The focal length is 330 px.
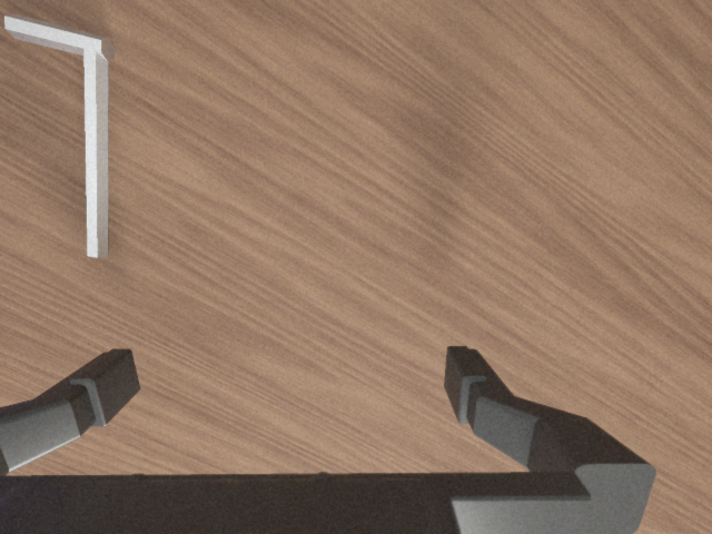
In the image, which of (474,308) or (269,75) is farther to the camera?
(474,308)

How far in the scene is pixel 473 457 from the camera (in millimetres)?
156

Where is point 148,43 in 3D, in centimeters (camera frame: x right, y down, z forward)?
(-6.5, -7.0, 10.3)

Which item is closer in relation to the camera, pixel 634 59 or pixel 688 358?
pixel 634 59

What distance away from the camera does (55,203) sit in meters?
0.12

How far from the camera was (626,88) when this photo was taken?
109 millimetres

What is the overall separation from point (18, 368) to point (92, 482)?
123mm

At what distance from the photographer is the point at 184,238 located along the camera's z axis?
0.12 metres

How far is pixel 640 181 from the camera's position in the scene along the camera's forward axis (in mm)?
118

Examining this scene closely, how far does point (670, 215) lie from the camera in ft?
0.40

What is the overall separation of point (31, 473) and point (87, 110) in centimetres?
16.8

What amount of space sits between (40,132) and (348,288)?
0.384 feet

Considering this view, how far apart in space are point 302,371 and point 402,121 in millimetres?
105

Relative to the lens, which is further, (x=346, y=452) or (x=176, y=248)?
(x=346, y=452)

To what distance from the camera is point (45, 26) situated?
9.6 cm

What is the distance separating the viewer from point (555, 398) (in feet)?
0.48

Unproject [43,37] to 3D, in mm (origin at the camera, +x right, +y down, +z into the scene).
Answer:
(-92, -68, 97)
